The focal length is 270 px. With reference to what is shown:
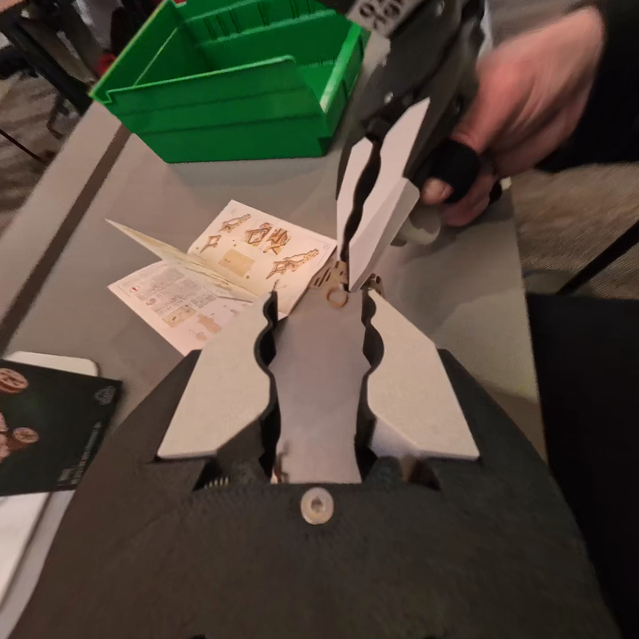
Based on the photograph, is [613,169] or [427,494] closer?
[427,494]

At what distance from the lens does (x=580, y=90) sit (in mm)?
155

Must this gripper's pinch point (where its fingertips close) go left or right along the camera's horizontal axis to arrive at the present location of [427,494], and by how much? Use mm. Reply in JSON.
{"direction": "right", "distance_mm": 20}

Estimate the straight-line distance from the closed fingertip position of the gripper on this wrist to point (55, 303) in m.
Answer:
0.402

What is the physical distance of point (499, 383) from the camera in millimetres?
186

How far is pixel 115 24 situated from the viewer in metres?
1.838

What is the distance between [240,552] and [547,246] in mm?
1162

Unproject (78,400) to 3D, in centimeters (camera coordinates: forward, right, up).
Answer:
(23.3, -20.9, -7.1)

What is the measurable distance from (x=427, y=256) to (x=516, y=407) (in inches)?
5.20

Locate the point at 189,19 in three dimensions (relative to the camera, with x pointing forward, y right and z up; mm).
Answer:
(392, -190, 438)

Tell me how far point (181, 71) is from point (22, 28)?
2185mm

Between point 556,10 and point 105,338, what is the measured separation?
88.39 inches

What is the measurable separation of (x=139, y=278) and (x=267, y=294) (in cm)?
22.3

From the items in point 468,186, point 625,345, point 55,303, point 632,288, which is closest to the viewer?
point 468,186

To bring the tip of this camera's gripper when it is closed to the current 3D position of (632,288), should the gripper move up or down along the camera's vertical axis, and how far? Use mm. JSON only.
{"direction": "up", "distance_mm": 74}

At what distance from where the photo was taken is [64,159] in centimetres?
51.6

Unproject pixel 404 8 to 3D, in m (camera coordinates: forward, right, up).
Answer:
(0.149, 0.047, 0.173)

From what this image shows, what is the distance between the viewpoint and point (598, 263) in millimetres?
582

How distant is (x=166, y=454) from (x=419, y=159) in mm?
153

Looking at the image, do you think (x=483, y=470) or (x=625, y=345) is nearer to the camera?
(x=483, y=470)

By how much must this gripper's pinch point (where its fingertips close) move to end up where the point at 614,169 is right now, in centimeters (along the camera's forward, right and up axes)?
(76.2, 100.4, 49.4)

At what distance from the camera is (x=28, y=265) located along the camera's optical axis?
1.331 ft

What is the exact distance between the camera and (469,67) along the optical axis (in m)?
0.123

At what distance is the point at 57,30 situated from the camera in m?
1.848

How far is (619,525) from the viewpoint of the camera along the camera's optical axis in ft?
0.486

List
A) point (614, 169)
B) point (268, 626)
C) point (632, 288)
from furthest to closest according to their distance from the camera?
1. point (614, 169)
2. point (632, 288)
3. point (268, 626)
